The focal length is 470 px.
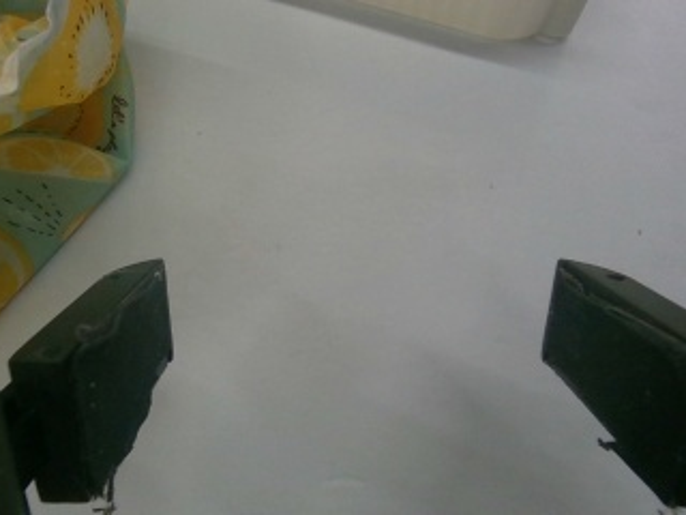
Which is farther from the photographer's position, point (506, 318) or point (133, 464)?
point (506, 318)

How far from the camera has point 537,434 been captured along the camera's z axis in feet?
0.383

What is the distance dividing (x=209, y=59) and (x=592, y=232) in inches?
6.14

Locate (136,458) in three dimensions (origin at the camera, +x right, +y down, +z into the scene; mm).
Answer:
(-49, 48, 108)

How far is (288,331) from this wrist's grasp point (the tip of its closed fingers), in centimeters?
2.6

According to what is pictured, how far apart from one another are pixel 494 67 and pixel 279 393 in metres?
0.153

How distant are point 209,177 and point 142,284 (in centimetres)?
8.0

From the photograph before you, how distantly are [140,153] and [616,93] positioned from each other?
7.13 inches

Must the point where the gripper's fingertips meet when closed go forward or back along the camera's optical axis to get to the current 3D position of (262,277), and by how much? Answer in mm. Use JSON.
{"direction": "forward", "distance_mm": 22}

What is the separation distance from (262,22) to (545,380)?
0.587 ft

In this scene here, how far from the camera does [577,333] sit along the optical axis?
3.34 inches

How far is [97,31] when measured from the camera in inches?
4.47

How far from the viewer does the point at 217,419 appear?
11.4 centimetres

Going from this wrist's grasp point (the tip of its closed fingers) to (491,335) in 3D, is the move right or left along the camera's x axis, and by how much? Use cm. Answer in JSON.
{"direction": "right", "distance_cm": 3.8}

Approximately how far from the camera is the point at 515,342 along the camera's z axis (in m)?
0.129

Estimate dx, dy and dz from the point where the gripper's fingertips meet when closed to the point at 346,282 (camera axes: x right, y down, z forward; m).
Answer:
(-0.002, 0.001, 0.023)

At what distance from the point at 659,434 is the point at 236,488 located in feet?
0.275

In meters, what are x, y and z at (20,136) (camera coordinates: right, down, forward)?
(-0.092, -0.034, 0.126)

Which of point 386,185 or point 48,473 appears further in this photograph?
point 386,185

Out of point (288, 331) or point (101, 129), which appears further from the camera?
point (101, 129)

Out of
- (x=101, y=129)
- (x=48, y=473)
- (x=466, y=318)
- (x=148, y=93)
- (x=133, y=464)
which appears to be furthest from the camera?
(x=148, y=93)

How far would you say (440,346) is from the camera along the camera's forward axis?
0.127 meters

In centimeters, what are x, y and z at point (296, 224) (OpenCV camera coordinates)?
(-1.5, -1.0, 14.5)

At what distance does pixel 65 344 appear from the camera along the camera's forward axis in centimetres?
6.2

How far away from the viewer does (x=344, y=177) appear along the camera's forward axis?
0.513 feet

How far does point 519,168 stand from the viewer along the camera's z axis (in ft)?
0.533

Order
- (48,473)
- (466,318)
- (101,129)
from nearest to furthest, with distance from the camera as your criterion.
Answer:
(48,473) → (466,318) → (101,129)
